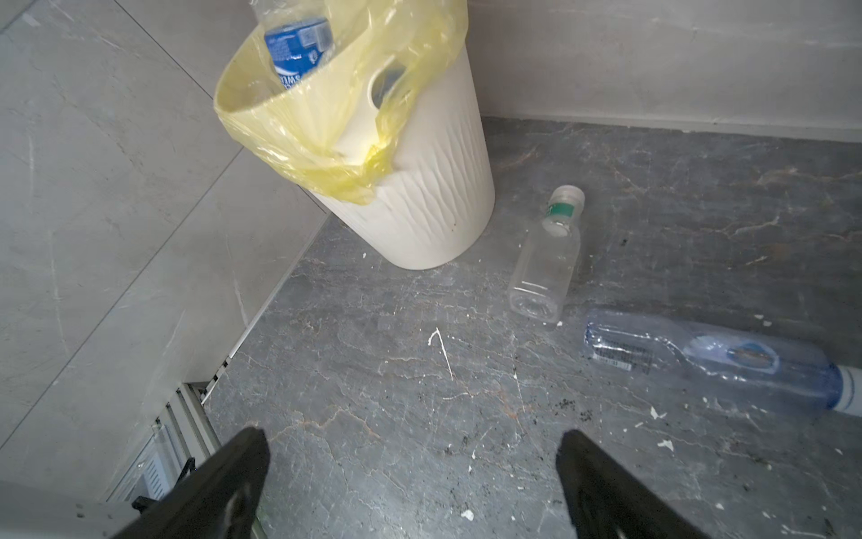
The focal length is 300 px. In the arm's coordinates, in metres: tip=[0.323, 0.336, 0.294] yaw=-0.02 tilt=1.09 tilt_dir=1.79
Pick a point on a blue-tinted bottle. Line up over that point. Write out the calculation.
Blue-tinted bottle: pixel (708, 360)
Going straight down, the gripper lands at: (521, 465)
Error right in the picture ~ 0.187 m
Error up in the picture ~ 0.076 m
Picture right, in the arm's axes = (cos(yaw), sin(yaw)) = (cos(-0.02), sin(-0.02)) = (1.000, -0.020)
Picture up, in the arm's axes = (-sin(yaw), cos(yaw)) = (0.020, 1.000)
Move = error right * picture right + error up * picture up = 0.187 * (1.000, -0.020) + 0.076 * (0.020, 1.000) = (0.189, 0.072) m
New position = tip + move = (0.323, 0.336) + (0.189, 0.072) = (0.512, 0.408) m
Distance to move = sqrt(0.189**2 + 0.072**2) = 0.202 m
Already lined up (within 0.02 m)? 0.202 >= 0.02, so no
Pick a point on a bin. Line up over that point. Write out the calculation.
Bin: pixel (433, 196)
Going straight down, the gripper lands at: (521, 465)
Error right in the picture ~ -0.032 m
Error up in the picture ~ 0.244 m
Picture right, in the arm's axes = (cos(yaw), sin(yaw)) = (cos(-0.02), sin(-0.02)) = (1.000, -0.020)
Picture up, in the arm's axes = (-sin(yaw), cos(yaw)) = (0.020, 1.000)
Move = error right * picture right + error up * picture up = -0.032 * (1.000, -0.020) + 0.244 * (0.020, 1.000) = (-0.027, 0.245) m
New position = tip + move = (0.323, 0.336) + (-0.027, 0.245) = (0.296, 0.581) m
Distance to move = sqrt((-0.027)**2 + 0.245**2) = 0.246 m
Already lined up (within 0.02 m)? 0.246 >= 0.02, so no
